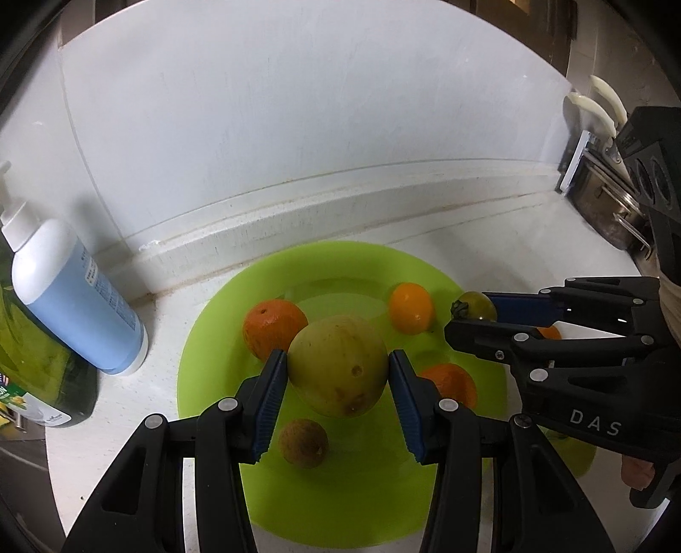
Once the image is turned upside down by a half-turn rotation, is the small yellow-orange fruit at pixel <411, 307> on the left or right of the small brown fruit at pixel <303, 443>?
left
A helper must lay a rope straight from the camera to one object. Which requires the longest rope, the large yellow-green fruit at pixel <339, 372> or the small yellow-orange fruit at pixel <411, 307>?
the small yellow-orange fruit
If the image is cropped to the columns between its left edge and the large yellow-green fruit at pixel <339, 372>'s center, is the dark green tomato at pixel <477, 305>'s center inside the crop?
no
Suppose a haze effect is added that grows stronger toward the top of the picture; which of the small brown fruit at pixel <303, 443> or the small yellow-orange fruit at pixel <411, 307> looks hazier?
the small yellow-orange fruit
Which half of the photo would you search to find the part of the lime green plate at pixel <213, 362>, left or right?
left
